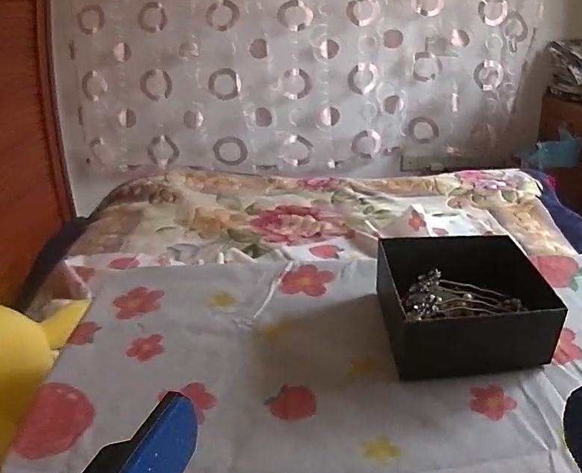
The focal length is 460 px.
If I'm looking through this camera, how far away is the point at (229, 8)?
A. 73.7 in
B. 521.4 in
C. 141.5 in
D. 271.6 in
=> A
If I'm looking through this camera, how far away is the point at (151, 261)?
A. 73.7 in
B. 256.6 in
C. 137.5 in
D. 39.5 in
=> D
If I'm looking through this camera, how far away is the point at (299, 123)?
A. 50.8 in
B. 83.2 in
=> B
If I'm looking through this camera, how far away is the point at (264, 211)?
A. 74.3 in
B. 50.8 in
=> B
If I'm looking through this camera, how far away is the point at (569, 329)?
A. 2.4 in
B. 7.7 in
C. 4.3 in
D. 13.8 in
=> D
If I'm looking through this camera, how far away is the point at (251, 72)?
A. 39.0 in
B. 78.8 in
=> B
